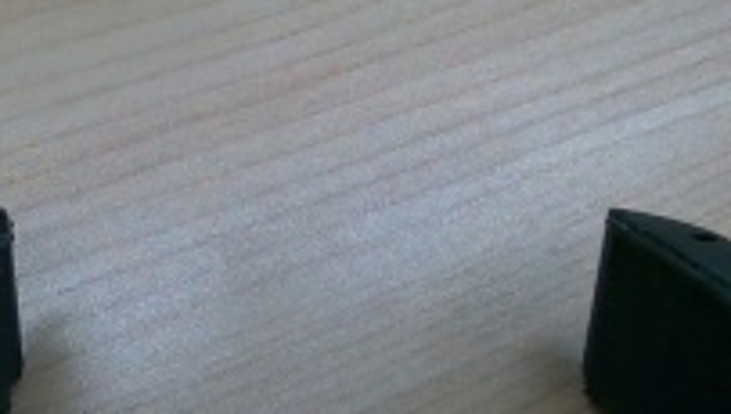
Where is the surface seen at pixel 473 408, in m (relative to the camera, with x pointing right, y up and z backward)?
(0.013, -0.026, -0.105)

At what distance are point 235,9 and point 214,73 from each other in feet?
0.048

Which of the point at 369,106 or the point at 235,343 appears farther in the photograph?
the point at 369,106

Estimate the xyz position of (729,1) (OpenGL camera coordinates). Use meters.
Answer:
(0.062, 0.036, -0.149)

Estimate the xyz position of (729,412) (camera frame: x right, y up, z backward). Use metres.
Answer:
(0.032, -0.018, -0.076)

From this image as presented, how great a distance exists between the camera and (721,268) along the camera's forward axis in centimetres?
8.0

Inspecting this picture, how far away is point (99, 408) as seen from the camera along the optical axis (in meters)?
0.096

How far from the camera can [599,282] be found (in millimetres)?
93

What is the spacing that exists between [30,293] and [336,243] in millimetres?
44

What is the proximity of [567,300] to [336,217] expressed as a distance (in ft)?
0.111

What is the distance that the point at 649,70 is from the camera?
138 mm

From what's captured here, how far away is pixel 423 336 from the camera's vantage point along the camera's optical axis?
0.356ft

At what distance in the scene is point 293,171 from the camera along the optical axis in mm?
118

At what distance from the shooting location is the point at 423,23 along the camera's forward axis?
0.137m

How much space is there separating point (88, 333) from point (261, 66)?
0.052m

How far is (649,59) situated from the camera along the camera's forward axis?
0.457 ft

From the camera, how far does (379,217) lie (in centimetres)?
11.7

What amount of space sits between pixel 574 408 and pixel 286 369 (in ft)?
0.123

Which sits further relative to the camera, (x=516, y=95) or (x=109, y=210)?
(x=516, y=95)

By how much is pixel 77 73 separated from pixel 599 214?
0.083m
